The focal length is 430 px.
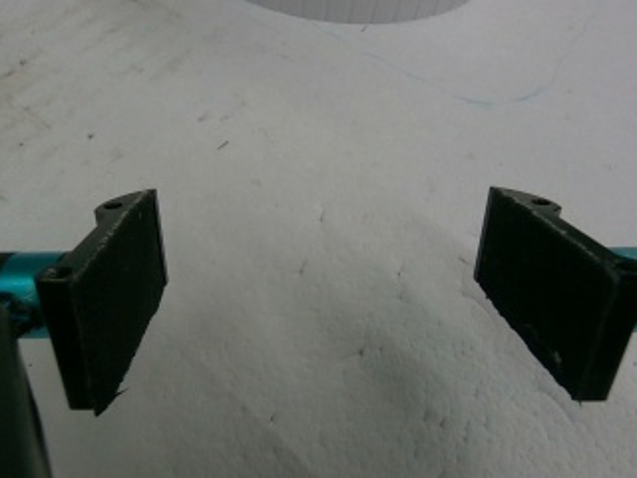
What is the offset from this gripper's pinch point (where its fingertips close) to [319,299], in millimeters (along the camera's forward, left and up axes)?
(6, 0, -10)

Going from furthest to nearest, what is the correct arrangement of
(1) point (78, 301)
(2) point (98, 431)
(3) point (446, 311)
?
(3) point (446, 311), (2) point (98, 431), (1) point (78, 301)

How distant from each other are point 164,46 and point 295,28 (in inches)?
2.16

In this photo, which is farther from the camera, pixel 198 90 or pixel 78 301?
pixel 198 90

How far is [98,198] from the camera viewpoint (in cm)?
12.6

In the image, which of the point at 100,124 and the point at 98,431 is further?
the point at 100,124

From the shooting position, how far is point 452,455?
103mm

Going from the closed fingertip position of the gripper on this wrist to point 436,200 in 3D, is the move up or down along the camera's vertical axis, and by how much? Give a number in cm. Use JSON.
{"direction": "up", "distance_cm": 1.9}

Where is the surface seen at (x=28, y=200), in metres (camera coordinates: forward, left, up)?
(0.123, 0.087, 0.012)

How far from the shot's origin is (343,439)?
10.1 cm

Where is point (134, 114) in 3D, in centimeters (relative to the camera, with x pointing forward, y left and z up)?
(14.6, 6.4, 4.3)

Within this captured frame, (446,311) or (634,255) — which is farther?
(446,311)

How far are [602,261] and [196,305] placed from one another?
89 mm

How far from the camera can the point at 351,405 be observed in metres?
0.105

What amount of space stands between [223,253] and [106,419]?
0.166ft

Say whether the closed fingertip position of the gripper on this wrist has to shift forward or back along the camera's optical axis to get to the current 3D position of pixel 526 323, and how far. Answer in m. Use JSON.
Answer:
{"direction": "back", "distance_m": 0.021}

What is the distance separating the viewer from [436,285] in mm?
126

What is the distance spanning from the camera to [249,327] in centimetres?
11.2

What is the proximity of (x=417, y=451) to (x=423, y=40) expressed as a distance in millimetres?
160

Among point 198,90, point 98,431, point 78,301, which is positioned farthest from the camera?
point 198,90

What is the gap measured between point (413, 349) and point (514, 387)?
0.087ft

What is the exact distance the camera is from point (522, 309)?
0.093 meters

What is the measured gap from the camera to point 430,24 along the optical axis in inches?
7.61

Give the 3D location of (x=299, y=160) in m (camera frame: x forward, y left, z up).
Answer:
(0.144, 0.007, 0.026)

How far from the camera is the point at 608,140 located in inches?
6.58

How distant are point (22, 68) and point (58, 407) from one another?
126 millimetres

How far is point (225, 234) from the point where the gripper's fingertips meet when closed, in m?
0.031
